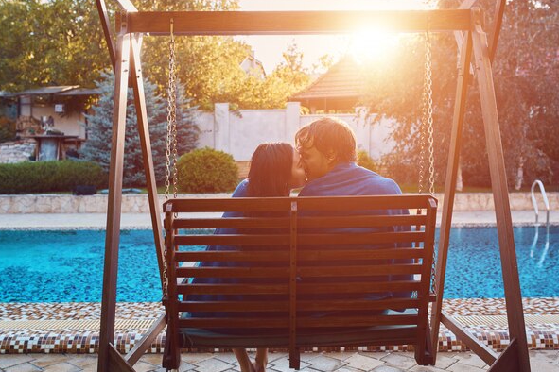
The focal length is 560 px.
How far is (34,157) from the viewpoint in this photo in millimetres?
17576

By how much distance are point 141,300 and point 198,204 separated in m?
4.18

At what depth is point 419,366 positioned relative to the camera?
120 inches

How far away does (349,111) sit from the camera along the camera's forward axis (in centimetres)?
2230

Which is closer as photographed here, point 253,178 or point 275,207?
point 275,207

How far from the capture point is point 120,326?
3582 mm

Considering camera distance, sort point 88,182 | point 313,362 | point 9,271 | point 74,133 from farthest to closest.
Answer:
point 74,133 > point 88,182 > point 9,271 > point 313,362

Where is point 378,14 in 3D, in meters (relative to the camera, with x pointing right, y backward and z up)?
(0.47, -2.63, 0.81)

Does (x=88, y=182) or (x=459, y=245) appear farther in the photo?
(x=88, y=182)

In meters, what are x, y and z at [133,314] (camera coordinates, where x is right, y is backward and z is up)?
(-1.11, -4.28, -0.99)

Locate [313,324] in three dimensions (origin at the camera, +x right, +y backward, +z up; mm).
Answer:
(141, -2324, -575)

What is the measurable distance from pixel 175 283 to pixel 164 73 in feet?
59.2

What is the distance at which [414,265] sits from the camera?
7.59 feet

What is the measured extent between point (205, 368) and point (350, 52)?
21.5m

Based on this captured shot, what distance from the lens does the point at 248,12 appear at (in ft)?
8.55

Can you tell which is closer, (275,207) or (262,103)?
(275,207)

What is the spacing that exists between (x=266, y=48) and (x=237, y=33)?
3585cm

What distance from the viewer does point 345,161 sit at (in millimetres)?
2598

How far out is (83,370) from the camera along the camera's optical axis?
2.99m

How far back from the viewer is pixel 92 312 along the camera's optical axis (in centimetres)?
445

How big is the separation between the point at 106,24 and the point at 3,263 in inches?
262

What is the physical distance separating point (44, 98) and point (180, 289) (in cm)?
2123

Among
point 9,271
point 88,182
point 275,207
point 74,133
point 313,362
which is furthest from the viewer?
point 74,133
